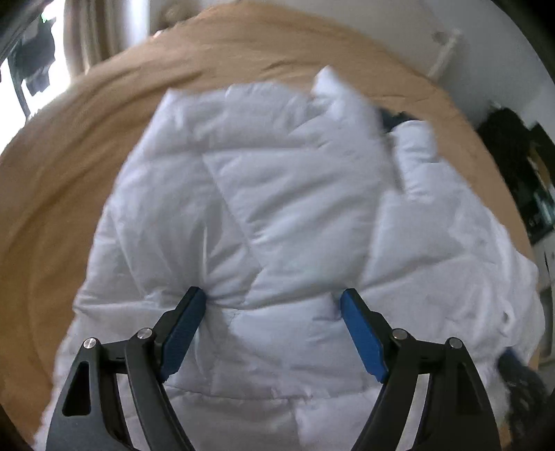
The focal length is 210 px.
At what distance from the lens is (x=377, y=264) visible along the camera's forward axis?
0.446 ft

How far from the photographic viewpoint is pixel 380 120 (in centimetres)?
23.0

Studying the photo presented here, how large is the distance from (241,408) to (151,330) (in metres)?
0.061

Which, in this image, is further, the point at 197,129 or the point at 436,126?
the point at 436,126

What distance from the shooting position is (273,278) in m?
0.115

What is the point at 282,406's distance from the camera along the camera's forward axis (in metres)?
0.085

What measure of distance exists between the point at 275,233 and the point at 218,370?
0.271 ft

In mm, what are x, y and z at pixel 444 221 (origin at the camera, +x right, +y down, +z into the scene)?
(191, -15, 184)

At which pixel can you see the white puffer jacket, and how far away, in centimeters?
(277, 215), 13.1 centimeters

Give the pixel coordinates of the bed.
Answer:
(62, 166)

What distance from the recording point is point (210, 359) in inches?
3.52

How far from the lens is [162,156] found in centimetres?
13.2

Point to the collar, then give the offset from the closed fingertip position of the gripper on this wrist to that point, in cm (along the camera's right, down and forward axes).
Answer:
(332, 90), offset (7.8, -22.7, 10.0)

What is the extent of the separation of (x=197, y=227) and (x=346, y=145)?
145mm

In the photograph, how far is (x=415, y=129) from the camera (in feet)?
0.783

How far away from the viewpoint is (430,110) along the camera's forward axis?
0.443m

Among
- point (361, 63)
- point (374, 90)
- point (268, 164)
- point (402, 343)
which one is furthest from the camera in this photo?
point (361, 63)

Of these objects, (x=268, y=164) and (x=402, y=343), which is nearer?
(x=402, y=343)

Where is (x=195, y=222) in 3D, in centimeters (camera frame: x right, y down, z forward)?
(-4.6, -0.7, 11.9)

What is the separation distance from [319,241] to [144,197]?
4.61 inches
